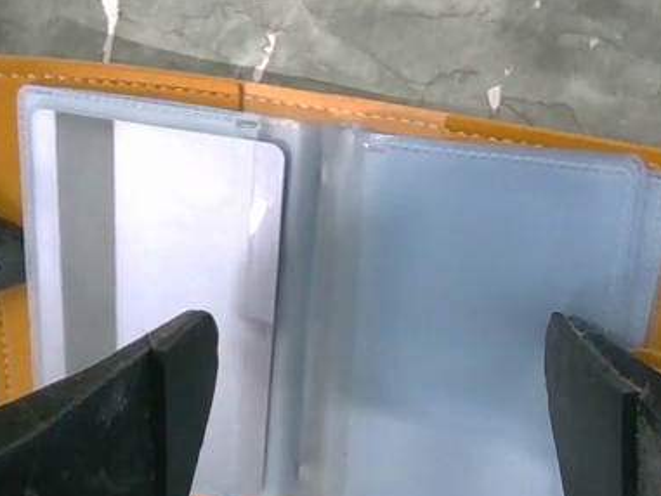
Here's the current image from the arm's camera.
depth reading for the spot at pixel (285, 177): 15 cm
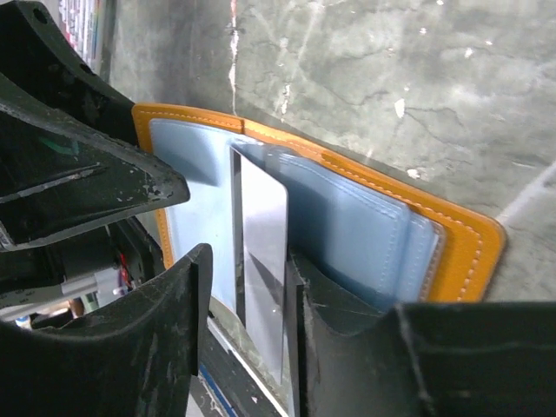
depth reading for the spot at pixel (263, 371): 21 cm
